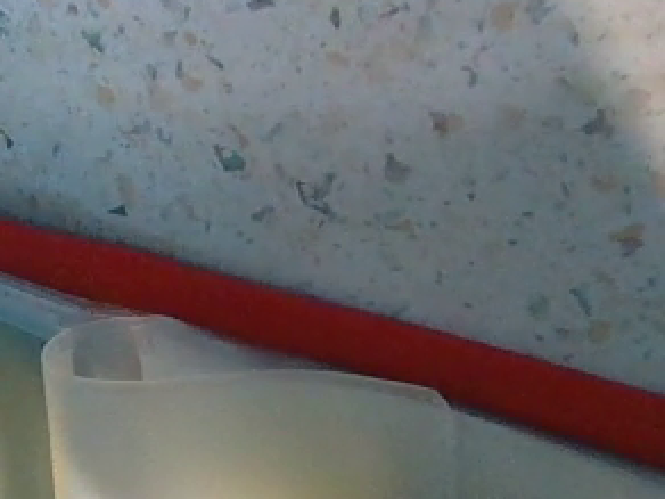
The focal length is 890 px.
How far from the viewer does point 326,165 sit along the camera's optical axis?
9.4 centimetres

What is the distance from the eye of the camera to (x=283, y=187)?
9.7 centimetres

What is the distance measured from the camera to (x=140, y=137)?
0.11 meters

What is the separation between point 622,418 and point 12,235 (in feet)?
0.27

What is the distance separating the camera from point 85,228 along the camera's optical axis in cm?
11.7

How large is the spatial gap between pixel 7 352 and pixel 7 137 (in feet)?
0.09

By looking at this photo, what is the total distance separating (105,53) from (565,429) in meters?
0.07

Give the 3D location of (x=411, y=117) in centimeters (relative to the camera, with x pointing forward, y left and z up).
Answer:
(8.7, -0.8, 1.3)

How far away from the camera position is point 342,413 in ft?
0.30

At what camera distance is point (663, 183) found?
2.93 inches

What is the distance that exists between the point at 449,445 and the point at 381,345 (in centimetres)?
1.3

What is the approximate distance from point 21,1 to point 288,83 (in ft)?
0.14

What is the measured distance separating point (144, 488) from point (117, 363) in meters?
0.01

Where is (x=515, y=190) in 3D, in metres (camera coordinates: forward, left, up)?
(0.082, -0.017, 0.005)

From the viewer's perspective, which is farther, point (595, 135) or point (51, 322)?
point (51, 322)

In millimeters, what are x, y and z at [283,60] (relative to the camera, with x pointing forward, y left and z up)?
(94, 5, 20)

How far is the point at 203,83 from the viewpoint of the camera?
0.10 m

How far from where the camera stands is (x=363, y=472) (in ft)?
0.29

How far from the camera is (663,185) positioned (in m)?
0.07

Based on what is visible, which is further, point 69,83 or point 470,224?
point 69,83

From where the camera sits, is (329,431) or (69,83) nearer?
(329,431)
